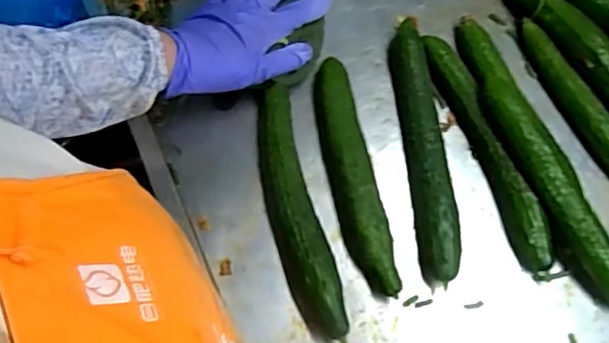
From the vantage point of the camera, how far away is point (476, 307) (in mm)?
562

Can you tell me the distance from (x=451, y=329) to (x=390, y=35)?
0.307 metres

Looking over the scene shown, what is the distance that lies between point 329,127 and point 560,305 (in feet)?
0.899

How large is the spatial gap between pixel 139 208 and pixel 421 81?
1.220 feet

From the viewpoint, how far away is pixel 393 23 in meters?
0.644

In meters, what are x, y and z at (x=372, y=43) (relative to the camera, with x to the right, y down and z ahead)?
(0.073, -0.136, 0.641)

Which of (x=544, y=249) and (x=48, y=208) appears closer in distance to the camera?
(x=48, y=208)

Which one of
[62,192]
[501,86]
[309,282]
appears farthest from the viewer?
[501,86]

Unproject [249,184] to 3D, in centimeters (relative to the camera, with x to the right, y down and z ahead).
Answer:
(-5.5, 1.3, 59.6)

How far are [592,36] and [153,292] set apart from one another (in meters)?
0.505

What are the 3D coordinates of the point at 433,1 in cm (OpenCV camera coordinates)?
(14.3, -18.9, 66.6)

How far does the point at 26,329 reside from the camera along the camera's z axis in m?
0.218

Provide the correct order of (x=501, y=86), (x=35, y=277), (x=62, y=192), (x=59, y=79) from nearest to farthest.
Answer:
(x=35, y=277)
(x=62, y=192)
(x=59, y=79)
(x=501, y=86)

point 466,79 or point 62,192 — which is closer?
point 62,192

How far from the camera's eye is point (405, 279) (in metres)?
0.566

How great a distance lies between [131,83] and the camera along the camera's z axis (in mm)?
505

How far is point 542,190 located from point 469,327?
0.143m

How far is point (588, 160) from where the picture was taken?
2.009 feet

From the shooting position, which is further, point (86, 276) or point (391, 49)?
point (391, 49)

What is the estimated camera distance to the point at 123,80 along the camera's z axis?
499 mm

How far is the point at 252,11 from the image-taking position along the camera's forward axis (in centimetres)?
58.4

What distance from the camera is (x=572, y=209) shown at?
0.533m

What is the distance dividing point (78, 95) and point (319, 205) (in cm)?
24.1
